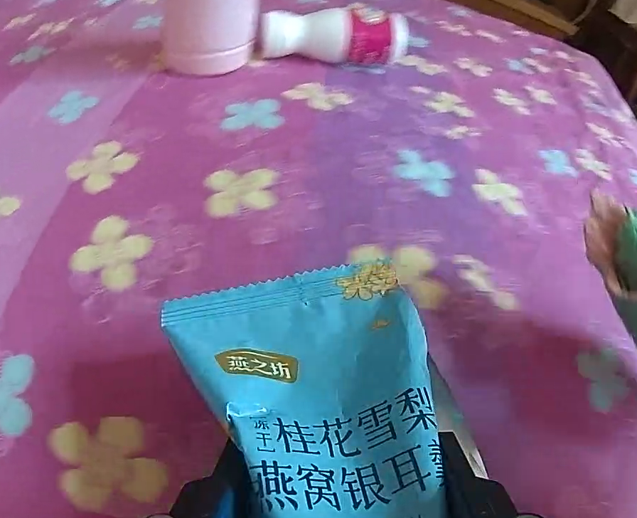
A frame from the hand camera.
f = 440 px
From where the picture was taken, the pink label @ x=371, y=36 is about 313 millimetres away.
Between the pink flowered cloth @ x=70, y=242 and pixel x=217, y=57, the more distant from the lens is pixel x=217, y=57.
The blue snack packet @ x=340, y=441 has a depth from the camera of 101 millimetres.
